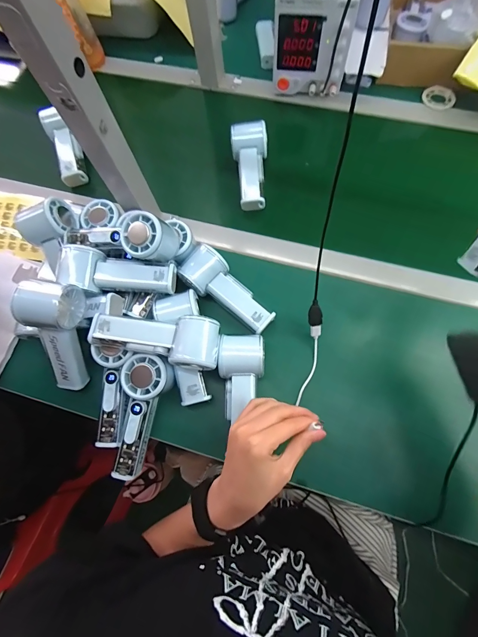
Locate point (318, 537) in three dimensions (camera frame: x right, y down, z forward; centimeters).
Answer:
(11.7, 32.2, 45.9)

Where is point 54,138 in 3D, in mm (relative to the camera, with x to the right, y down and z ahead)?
(-343, -337, 586)

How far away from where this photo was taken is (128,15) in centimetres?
62.7

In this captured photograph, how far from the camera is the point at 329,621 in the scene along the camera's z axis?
0.271 m

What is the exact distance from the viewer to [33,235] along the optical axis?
1.459 ft

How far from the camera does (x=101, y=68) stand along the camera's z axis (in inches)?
26.49

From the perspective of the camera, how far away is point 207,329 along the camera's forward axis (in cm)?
37.9

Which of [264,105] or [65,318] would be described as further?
[264,105]

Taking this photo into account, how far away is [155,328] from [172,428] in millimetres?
142

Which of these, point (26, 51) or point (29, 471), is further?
point (29, 471)

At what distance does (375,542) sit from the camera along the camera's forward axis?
50.3cm

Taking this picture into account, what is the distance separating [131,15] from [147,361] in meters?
0.713

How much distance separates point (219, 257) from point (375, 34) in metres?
0.520

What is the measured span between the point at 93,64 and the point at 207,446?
2.619ft

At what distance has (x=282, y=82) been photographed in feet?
1.898

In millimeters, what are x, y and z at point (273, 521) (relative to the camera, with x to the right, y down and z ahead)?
(50, 292, 451)

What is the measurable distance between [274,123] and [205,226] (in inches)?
14.56

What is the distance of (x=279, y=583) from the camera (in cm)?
34.3

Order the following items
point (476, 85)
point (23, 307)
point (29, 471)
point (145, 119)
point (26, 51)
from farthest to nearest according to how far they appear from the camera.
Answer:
1. point (145, 119)
2. point (29, 471)
3. point (476, 85)
4. point (23, 307)
5. point (26, 51)

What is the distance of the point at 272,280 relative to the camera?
1.573 ft

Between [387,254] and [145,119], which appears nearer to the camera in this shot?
[387,254]

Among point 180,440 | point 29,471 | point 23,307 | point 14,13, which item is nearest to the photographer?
point 14,13

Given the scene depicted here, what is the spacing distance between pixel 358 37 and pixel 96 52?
527 mm
